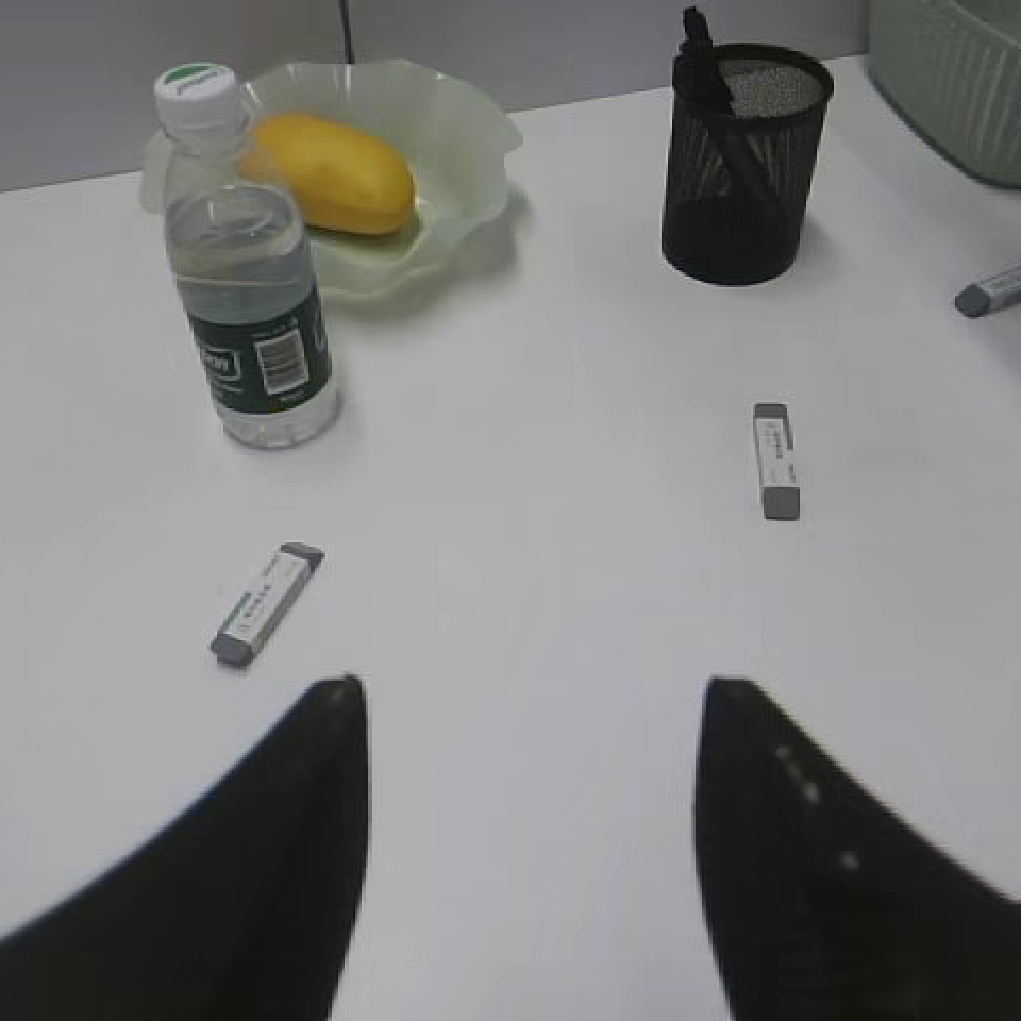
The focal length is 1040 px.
If this photo were rotated 180 degrees, would the smooth yellow-orange oval mango end up right of centre?
A: yes
B: no
-> A
Suppose two copies of the smooth yellow-orange oval mango slid sideways at the same speed in opposite directions. Which way, right or left, is the one that exits the photo last going?
A: right
B: left
-> A
